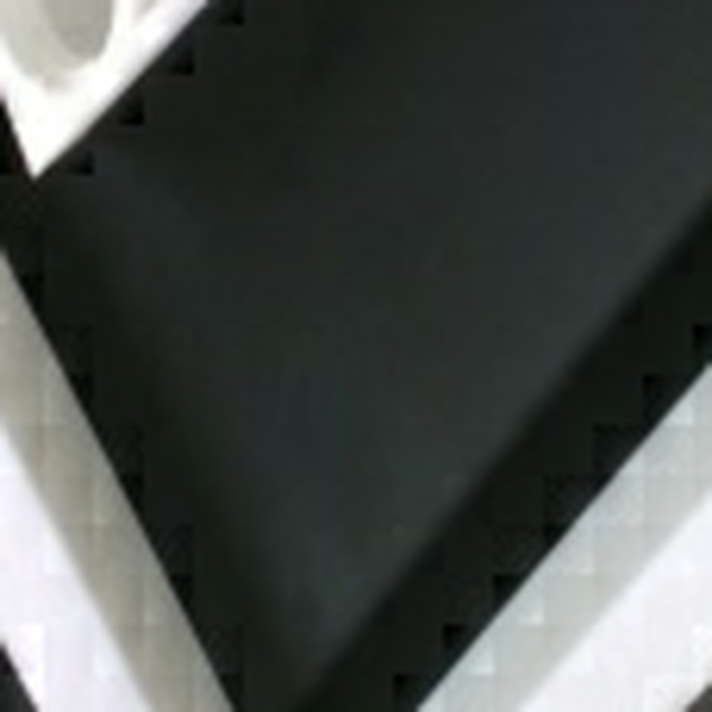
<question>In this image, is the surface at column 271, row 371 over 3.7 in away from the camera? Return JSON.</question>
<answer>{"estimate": true}</answer>
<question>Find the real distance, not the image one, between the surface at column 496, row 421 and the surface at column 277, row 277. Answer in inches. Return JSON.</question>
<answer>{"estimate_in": 2.2}</answer>
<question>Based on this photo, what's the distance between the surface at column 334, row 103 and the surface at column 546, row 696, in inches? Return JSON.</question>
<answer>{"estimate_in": 3.4}</answer>
